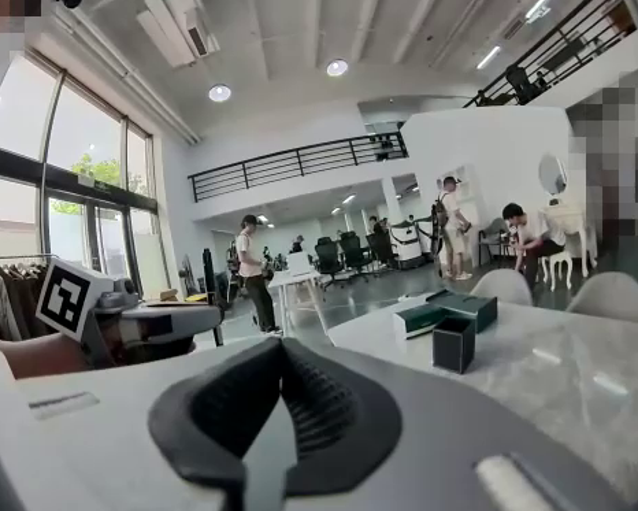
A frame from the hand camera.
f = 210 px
Give me the range from the camera to the pen holder located at (453,343).
Approximately 48 cm.

Tell me how far into the scene the spot at (143,115) sits, measured from the camera.
Approximately 272 cm.

what depth is the spot at (114,304) at
Approximately 15 cm.

What depth does the camera see the spot at (351,62) at?
Approximately 487 cm.

How far apart, point to point, are the pen holder located at (453,343) and the spot at (136,352)?
Approximately 64 cm.

10 cm — is the spot at (136,352) closer than that to the camera? True or false?
False.

